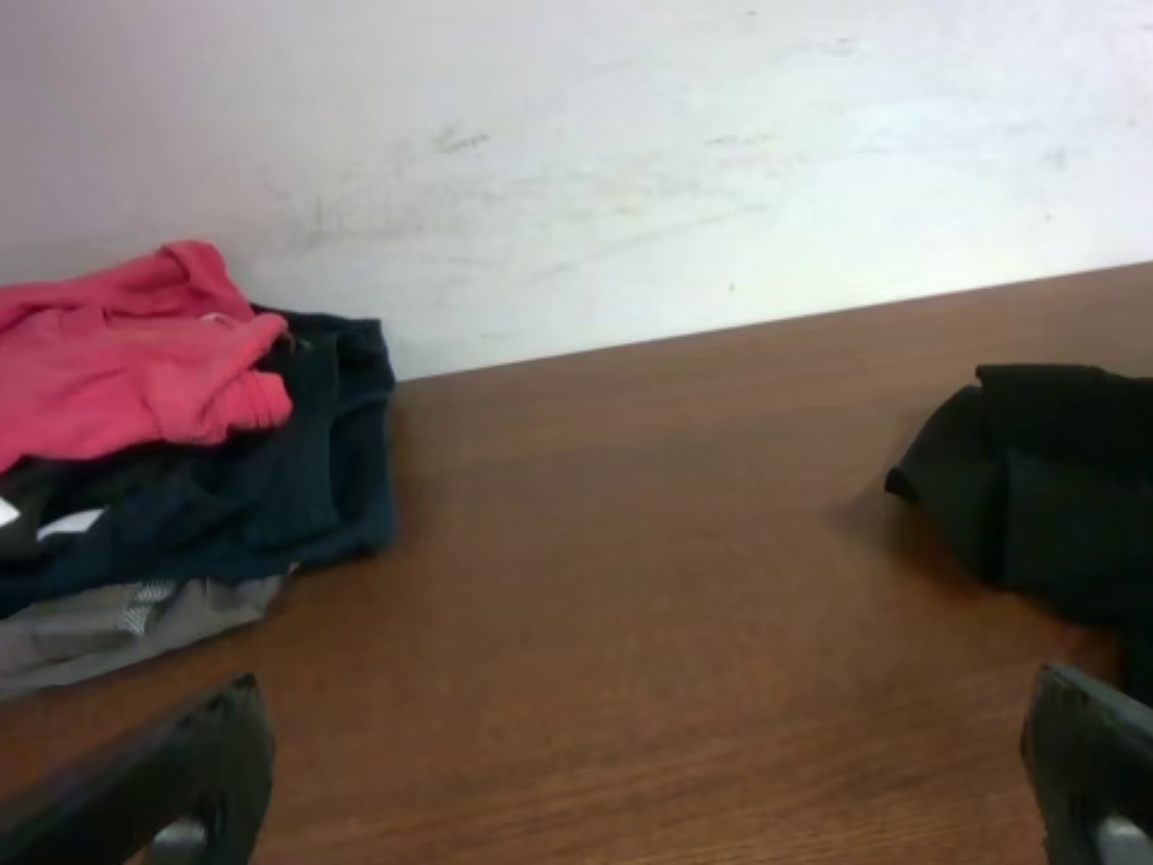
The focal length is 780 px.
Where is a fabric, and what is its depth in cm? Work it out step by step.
Pixel: (87, 635)
Endpoints: (71, 597), (91, 676)
Apparent size = √((91 − 71)² + (676 − 597)²) = 81 px
Physical size ≈ 3.9 cm
Depth = focal length × physical size ÷ apparent size = 780 × 3.9 ÷ 81 = 37.6 cm
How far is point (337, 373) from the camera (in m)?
0.454
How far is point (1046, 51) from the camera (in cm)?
56.8
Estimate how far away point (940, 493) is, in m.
0.373
